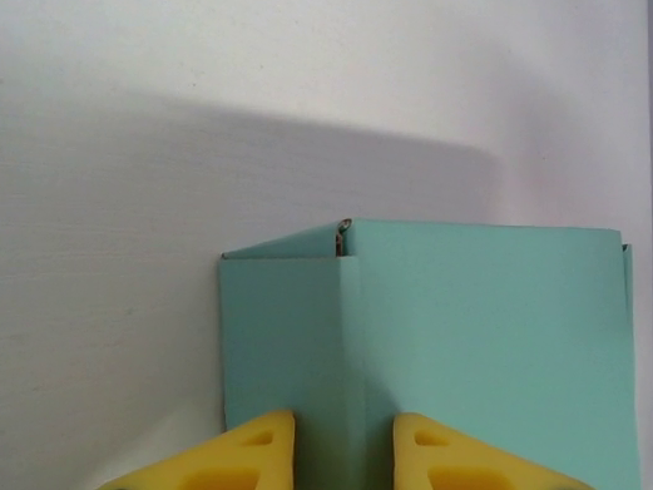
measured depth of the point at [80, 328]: 0.093 m
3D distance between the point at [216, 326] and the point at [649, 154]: 0.702 m
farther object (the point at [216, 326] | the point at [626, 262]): The point at [626, 262]
